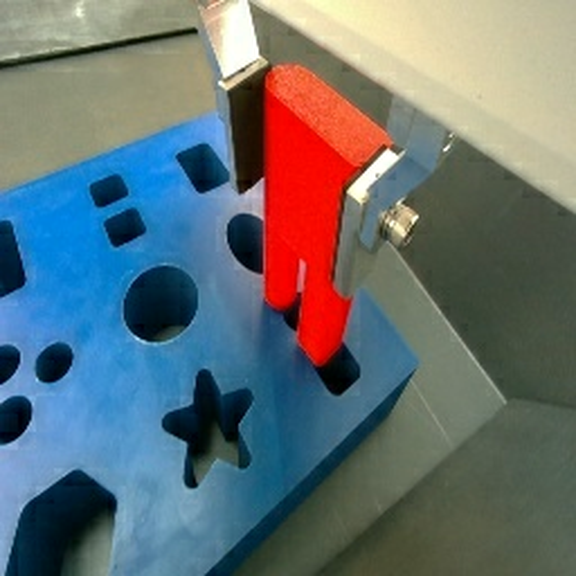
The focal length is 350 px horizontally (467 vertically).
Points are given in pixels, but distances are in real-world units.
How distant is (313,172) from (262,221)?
127 millimetres

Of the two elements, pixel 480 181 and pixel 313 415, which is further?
pixel 480 181

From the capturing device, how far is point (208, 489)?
15.9 centimetres

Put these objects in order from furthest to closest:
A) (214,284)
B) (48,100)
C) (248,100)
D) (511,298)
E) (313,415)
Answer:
1. (48,100)
2. (511,298)
3. (214,284)
4. (313,415)
5. (248,100)

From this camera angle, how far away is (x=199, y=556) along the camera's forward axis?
0.480ft

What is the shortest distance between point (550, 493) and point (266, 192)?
0.178 m

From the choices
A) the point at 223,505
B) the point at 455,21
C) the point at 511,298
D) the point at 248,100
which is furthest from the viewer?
the point at 511,298

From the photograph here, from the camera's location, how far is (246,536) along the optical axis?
0.154 metres

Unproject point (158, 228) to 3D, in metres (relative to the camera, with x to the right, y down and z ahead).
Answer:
(-0.082, -0.030, 0.234)

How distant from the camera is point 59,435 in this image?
165 mm

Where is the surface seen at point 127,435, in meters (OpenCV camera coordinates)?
(-0.074, 0.053, 0.167)

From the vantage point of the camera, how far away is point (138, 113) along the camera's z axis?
0.380m

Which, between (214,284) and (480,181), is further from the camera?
(480,181)

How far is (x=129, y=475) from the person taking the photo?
159mm

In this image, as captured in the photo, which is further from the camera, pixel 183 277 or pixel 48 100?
pixel 48 100

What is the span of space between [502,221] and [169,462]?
0.779 ft

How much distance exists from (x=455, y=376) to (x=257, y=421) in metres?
0.160

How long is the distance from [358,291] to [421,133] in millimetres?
138

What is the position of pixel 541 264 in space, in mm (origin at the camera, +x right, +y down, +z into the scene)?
(166, -11, 223)

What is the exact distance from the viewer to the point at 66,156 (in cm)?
33.7

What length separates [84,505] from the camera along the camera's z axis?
0.179 m

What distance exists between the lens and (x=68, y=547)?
18.4 centimetres
